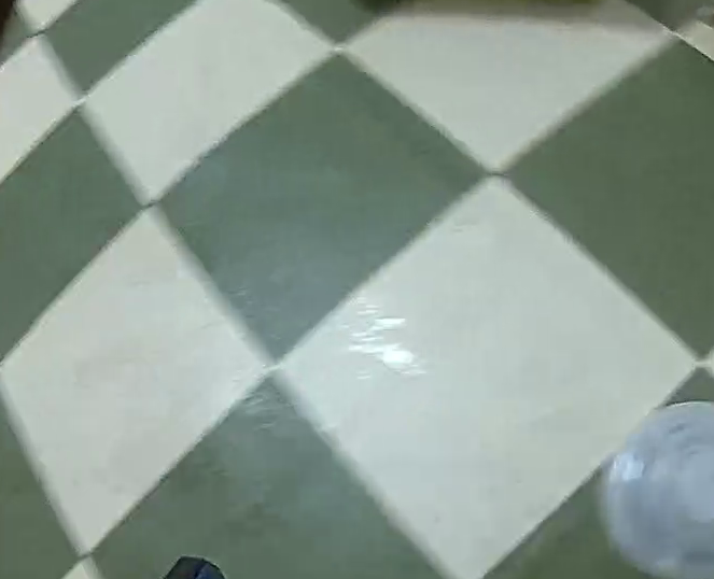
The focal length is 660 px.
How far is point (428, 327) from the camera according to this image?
0.524ft

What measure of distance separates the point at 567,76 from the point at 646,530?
0.127m

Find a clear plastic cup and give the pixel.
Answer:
(695, 493)

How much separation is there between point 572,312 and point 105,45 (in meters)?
0.211

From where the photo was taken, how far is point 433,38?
19.6cm

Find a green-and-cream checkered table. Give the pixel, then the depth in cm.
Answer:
(380, 245), 17.2 cm

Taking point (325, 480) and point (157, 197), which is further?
point (157, 197)

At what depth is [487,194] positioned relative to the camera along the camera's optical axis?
0.170 m

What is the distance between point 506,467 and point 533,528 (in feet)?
0.050

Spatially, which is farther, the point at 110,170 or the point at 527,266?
the point at 110,170

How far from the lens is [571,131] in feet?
0.559

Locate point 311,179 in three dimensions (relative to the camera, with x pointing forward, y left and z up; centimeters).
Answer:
(18.6, 1.3, 3.1)

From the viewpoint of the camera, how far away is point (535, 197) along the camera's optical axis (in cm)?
16.5

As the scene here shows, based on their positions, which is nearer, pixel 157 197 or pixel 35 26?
pixel 157 197

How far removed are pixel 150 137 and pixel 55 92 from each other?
0.069 metres

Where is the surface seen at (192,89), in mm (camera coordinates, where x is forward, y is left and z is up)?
(216, 59, 69)

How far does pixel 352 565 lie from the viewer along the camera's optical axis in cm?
14.3

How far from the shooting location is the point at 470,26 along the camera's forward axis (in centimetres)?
19.5

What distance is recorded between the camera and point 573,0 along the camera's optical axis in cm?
18.6
